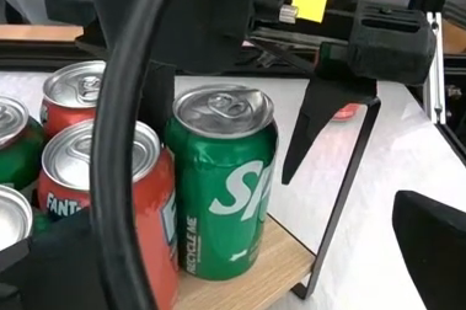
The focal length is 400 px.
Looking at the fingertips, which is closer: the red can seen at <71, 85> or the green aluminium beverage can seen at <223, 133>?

The green aluminium beverage can

